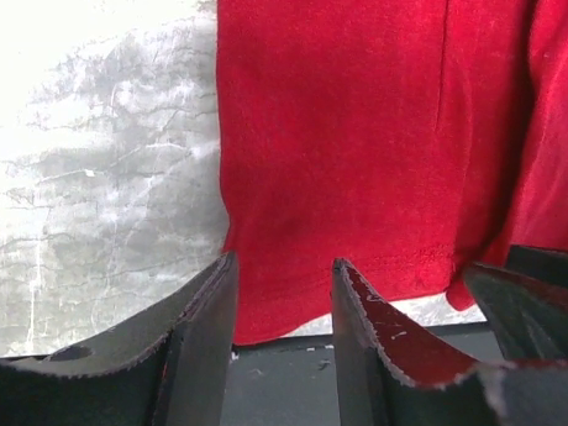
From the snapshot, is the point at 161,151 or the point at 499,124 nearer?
the point at 161,151

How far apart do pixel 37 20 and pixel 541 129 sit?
0.699 feet

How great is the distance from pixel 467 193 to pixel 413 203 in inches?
1.23

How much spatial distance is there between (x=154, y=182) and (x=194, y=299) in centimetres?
9.4

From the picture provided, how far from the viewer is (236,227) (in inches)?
7.80

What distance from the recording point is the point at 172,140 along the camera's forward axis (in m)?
0.183

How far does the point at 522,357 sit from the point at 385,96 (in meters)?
0.126

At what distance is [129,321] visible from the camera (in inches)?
3.68

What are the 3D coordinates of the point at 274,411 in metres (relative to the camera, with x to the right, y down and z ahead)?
(-0.005, 0.105, 0.256)

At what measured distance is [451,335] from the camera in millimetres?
285

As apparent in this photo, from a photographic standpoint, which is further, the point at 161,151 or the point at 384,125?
the point at 384,125

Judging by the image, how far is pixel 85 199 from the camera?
182mm

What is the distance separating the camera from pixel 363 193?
214 mm

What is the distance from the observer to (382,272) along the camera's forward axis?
0.235 metres

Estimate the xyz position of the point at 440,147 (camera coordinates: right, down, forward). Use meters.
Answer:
(0.071, -0.030, 0.218)

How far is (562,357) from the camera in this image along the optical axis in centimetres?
17.6

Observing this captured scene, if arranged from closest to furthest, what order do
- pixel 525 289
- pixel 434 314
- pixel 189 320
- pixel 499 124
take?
pixel 189 320 → pixel 525 289 → pixel 499 124 → pixel 434 314

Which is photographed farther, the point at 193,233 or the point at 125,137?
the point at 193,233

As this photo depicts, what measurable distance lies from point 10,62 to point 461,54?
0.560 feet

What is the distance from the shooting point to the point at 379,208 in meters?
0.220

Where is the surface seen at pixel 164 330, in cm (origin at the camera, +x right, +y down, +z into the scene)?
(-2.1, 2.1, 8.8)

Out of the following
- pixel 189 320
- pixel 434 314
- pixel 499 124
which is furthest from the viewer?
pixel 434 314

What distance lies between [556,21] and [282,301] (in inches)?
6.91
